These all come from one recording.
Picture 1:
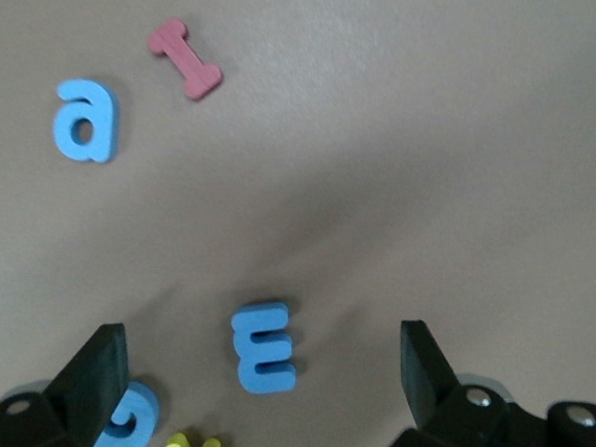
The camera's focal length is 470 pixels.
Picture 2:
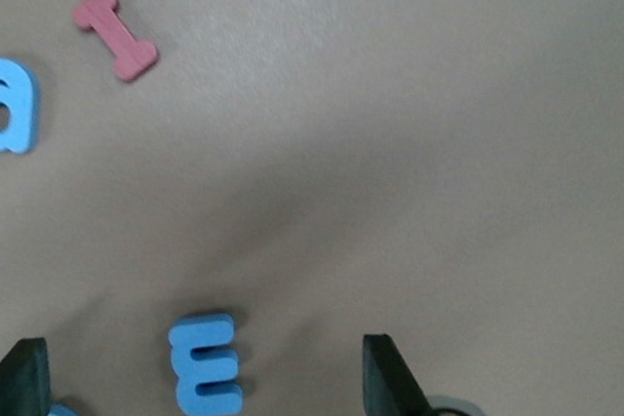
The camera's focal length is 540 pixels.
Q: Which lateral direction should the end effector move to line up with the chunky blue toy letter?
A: left
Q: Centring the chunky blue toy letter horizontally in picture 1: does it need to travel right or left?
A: right
